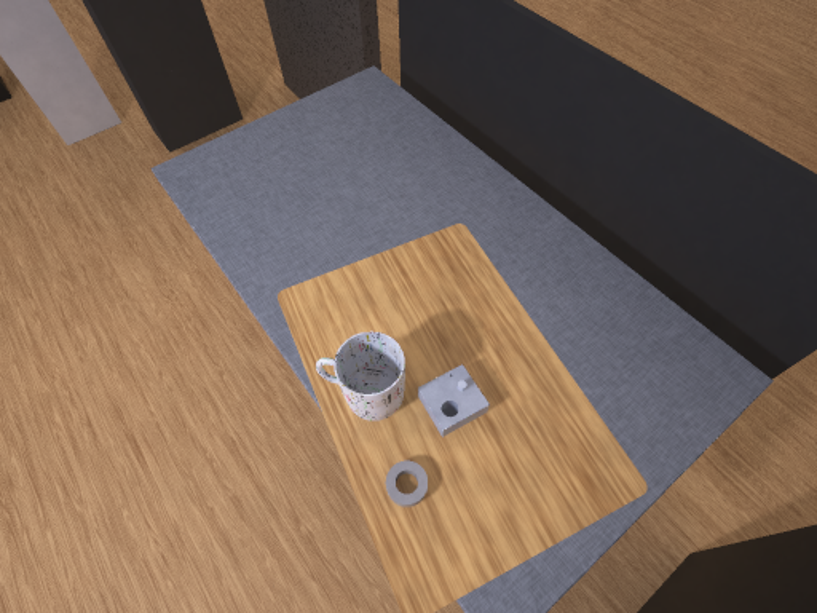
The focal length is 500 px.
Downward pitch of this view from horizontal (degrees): 58
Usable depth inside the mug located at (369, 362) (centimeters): 10
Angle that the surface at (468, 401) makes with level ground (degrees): 0
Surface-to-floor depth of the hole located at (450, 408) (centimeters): 3
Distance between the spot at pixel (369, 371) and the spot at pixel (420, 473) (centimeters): 18
